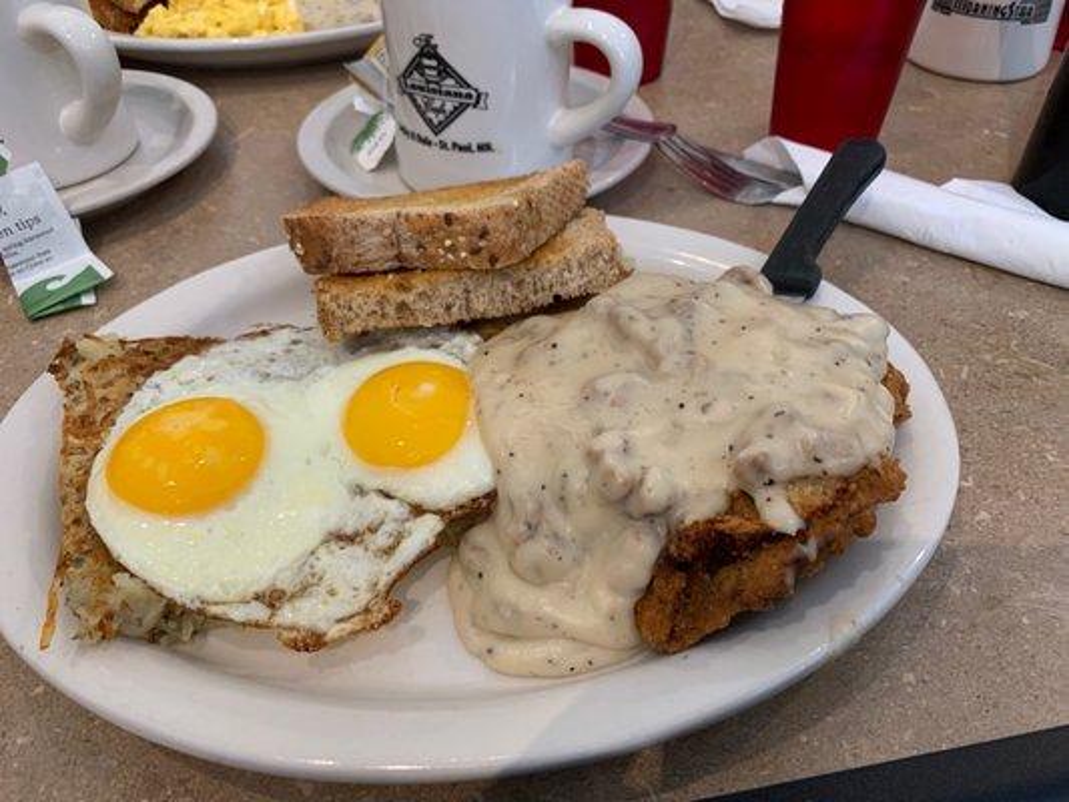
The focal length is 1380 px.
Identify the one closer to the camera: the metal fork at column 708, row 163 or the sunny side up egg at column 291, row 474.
sunny side up egg
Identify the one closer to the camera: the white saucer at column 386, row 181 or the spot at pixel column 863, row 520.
spot at pixel column 863, row 520
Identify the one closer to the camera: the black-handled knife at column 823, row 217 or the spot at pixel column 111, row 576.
spot at pixel column 111, row 576
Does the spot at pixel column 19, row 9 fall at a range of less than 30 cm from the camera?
No.
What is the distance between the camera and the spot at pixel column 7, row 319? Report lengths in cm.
55.8
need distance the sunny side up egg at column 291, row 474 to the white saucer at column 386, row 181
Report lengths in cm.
20.3
